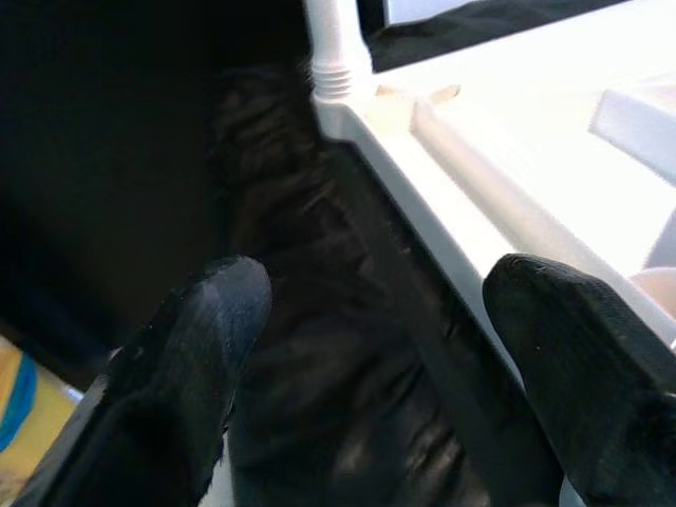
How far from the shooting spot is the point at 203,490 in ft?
0.235

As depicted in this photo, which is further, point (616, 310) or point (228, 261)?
point (228, 261)

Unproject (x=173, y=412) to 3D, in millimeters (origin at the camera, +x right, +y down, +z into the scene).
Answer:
(-25, 23, 62)

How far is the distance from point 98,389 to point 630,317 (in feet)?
0.268

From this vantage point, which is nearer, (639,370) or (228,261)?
(639,370)

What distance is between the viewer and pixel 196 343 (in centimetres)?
6.9

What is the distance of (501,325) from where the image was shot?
0.322 feet

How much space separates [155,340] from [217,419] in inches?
0.77

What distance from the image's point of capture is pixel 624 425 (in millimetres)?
60

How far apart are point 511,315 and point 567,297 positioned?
2.1 cm

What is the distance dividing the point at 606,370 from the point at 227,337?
6.3 centimetres

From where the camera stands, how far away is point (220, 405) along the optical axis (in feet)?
0.251

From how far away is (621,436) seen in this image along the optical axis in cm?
6.1

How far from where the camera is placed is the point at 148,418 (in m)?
0.059

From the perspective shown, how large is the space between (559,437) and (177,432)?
0.064m

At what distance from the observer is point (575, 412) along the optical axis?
71 millimetres

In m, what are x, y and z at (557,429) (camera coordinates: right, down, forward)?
(0.038, 0.031, 0.075)

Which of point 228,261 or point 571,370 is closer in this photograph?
point 571,370

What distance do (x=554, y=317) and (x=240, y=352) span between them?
0.060 metres

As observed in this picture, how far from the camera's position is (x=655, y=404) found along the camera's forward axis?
0.185 feet

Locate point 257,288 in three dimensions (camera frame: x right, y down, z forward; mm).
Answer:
(-20, 8, 99)
